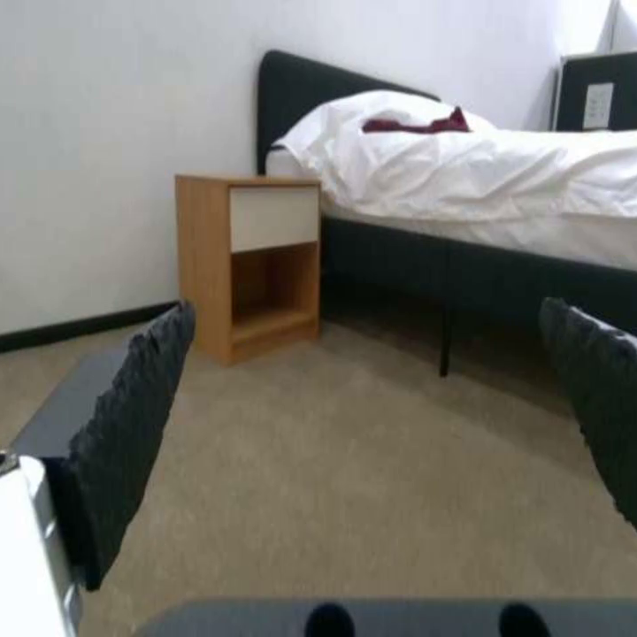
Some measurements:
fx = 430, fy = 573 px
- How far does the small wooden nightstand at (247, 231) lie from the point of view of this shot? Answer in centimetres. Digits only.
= 133.1
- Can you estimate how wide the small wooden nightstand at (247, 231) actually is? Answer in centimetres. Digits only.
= 48.3
